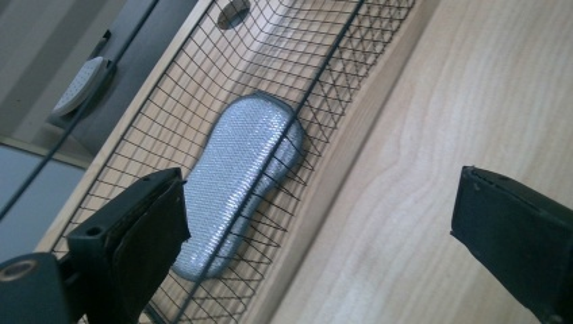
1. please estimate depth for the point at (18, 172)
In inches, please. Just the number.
44.3
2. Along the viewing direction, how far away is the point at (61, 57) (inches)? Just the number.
46.2
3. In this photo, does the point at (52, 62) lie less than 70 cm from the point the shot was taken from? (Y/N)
N
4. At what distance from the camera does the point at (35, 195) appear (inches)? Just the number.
46.9
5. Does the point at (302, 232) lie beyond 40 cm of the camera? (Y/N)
N
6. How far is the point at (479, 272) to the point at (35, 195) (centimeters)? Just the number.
153.0
